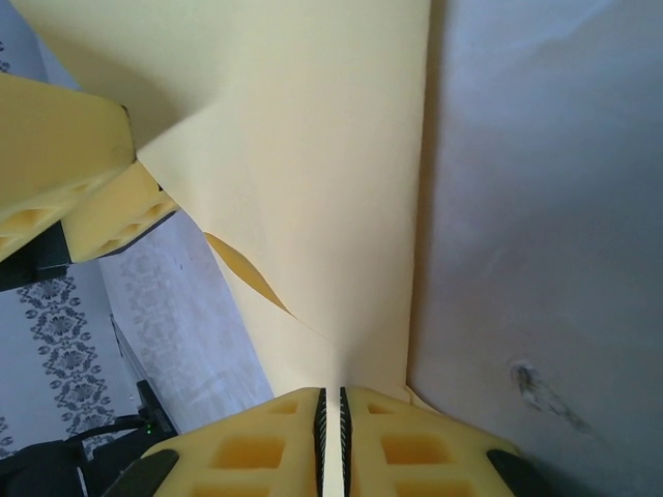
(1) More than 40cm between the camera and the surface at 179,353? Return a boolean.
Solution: False
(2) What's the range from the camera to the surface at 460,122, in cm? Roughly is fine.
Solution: 6
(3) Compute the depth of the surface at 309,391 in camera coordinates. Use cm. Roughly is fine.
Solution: 9
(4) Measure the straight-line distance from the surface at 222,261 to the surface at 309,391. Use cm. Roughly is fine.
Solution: 7
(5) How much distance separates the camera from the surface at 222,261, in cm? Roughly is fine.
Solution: 14
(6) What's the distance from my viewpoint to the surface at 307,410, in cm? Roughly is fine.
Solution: 8
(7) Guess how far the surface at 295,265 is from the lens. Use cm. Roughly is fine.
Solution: 10
